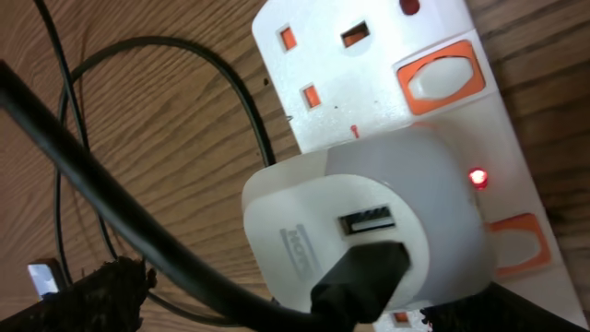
1. Am I right that the white adapter @ (370, 198) is closer to the camera than the socket @ (370, 56), or not? True or false?
True.
2. How far away does the free outlet @ (323, 65) sit from the point where this was shot? Measure in centimeters.
Around 10.1 cm.
3. please estimate depth for pixel (566, 66)
Measure in centimeters.
Around 9.0 cm.
4. Pixel (13, 130) closer than 60 cm to the lens? True or false?
True.
5. Can you tell if pixel (442, 111) is more than 5 cm away from the camera? True or false?
True.
